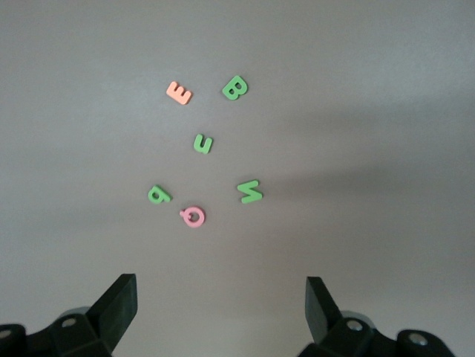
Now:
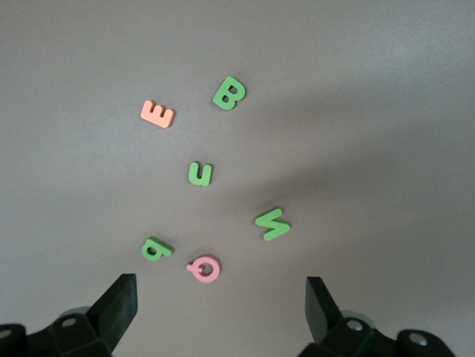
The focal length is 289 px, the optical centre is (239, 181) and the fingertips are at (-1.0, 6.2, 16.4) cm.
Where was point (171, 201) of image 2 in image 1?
[177, 160]
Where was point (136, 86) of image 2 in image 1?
[166, 69]
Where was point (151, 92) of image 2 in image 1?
[177, 75]
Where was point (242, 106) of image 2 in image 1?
[243, 99]
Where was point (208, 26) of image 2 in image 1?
[228, 34]
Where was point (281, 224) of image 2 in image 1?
[256, 192]
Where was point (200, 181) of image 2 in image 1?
[202, 149]
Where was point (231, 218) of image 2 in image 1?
[219, 181]
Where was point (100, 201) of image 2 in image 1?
[123, 150]
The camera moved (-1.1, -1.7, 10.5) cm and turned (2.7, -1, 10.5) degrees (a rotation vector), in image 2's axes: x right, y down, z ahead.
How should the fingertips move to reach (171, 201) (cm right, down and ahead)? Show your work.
In image 1: (177, 160)
Lens distortion: small, but the shift is too small to rely on once the turn is undone
Depth by eye ≈ 32.8 cm
Right of the camera = (x - centre x) · depth / focal length = (171 - 239) · 32.8 / 289 = -7.7 cm
Down from the camera = (y - centre y) · depth / focal length = (201 - 181) · 32.8 / 289 = 2.3 cm
From the fingertips = (right, down, depth) - fingertips = (-7.7, 2.3, 32.8) - (-1.0, 6.2, 16.4) = (-6.7, -3.9, 16.4) cm
Is that point where the fingertips would close? no
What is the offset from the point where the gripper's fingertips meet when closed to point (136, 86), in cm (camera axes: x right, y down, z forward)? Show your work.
In image 1: (166, 69)
Lens distortion: small
Without the rotation = (166, 69) rotated by (-2.7, 1, -10.5) degrees = (155, 99)
Disparity in x = 155 - 136 = 19 px
Pixels from centre = 155 - 239 = -84 px
Depth = (focal length · move right - pixels from centre · move ahead) / disparity = (289 · (-1.1) - (-84) · 10.5) / 19 = (-317.9 - (-882)) / 19 = 564.1 / 19 = 29.7 cm
Right of the camera = (x - centre x) · depth / focal length = (136 - 239) · 29.7 / 289 = -10.6 cm
Down from the camera = (y - centre y) · depth / focal length = (86 - 181) · 29.7 / 289 = -9.8 cm
From the fingertips = (right, down, depth) - fingertips = (-10.6, -9.8, 29.7) - (-1.0, 6.2, 16.4) = (-9.6, -16.0, 13.3) cm
Is that point where the fingertips would close? no
